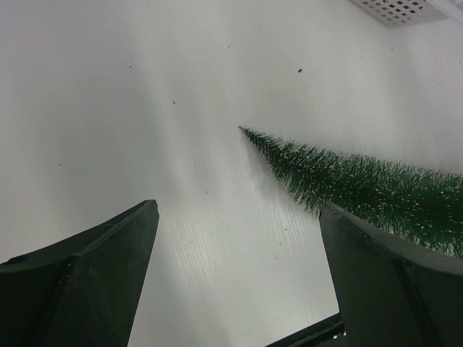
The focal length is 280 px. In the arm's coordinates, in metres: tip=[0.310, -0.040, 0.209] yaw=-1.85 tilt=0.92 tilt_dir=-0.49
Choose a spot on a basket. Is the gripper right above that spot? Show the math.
Basket: pixel (393, 12)
Spot straight below the gripper: (195, 193)
Error right in the image: about 0.248 m
Error up in the image: about 0.231 m
Image right, in the arm's axes = (cos(yaw), sin(yaw)) = (cos(-1.85), sin(-1.85)) = (-0.276, -0.961)
Image up, in the arm's axes = (-sin(yaw), cos(yaw)) = (0.961, -0.276)
Move = error right * image right + error up * image up = 0.248 * (-0.276, -0.961) + 0.231 * (0.961, -0.276) = (0.154, -0.302) m
Target = tip + move = (0.310, -0.040) + (0.154, -0.302) = (0.464, -0.342) m
Distance to move = sqrt(0.154^2 + (-0.302)^2) = 0.339 m
Lined up (within 0.02 m)? 0.339 >= 0.02, so no
